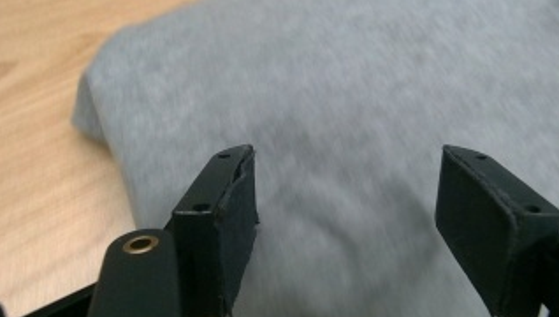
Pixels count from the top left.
- How far back from the lens is the spot at pixel (x=419, y=293) (millimetres)? Tell me briefly.
- 98 mm from the camera.
- How far is the spot at pixel (x=21, y=131) from me, looking through this camera (millimetres)? Answer in a sentence.
- The spot at pixel (x=21, y=131) sits about 155 mm away.
- Okay, the spot at pixel (x=11, y=199) versus the spot at pixel (x=551, y=62): which one's closer to the camera? Answer in a sentence.
- The spot at pixel (x=11, y=199) is in front.
- Which lies at a shorter distance from the camera: the spot at pixel (x=183, y=94) or the spot at pixel (x=224, y=272)? Answer in a sentence.
- The spot at pixel (x=224, y=272) is nearer the lens.
